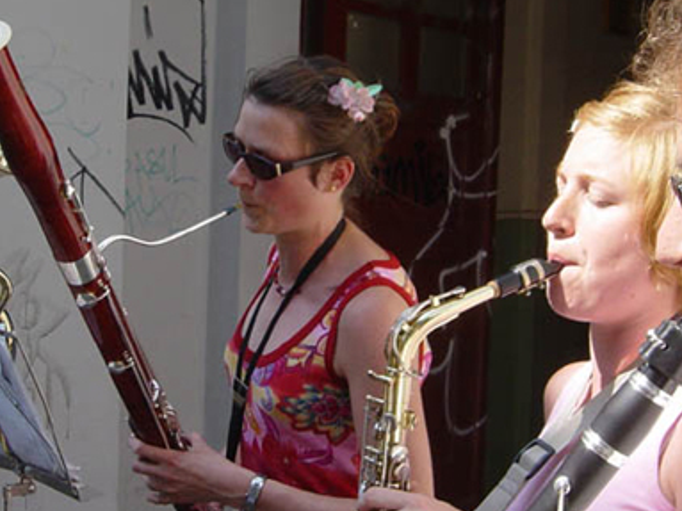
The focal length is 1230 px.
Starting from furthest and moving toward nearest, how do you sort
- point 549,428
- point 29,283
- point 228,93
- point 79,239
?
point 228,93 > point 29,283 > point 79,239 > point 549,428

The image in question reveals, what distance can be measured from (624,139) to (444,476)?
4.17 meters

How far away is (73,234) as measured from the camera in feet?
7.96

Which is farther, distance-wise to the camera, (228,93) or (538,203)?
(538,203)

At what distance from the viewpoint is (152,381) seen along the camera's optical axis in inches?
106

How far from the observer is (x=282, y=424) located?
2620 millimetres

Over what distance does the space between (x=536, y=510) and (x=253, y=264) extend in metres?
3.25

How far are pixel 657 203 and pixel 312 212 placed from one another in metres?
1.11

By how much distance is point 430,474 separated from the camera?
256 cm

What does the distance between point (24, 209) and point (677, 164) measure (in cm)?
292

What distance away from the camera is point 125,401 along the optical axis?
2702 mm

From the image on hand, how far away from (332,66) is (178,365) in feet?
6.45

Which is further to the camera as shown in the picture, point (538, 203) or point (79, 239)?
point (538, 203)

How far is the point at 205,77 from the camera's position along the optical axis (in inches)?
185

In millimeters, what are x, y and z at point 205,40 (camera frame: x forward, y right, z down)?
(4721, -521, -828)

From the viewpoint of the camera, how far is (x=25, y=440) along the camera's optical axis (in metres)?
2.32

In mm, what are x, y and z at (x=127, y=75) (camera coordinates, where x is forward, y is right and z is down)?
(4170, -728, -613)

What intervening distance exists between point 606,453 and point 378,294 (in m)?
1.18

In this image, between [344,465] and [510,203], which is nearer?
[344,465]

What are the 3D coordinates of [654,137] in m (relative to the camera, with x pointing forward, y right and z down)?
(1.91, 0.48, -0.18)

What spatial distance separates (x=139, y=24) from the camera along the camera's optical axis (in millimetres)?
4555

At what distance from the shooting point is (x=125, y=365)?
262cm

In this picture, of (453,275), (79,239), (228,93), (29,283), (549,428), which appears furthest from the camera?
(453,275)
